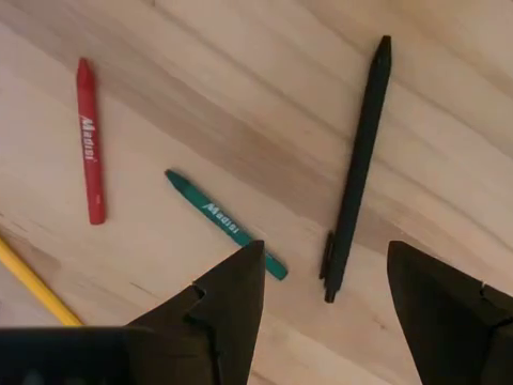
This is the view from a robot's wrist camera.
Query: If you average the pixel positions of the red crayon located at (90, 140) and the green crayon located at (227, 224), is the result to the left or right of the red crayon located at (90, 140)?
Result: Right
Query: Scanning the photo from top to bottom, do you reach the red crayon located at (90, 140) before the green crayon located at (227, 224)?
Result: Yes
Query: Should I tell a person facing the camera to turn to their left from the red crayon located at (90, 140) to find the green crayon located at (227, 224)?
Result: Yes
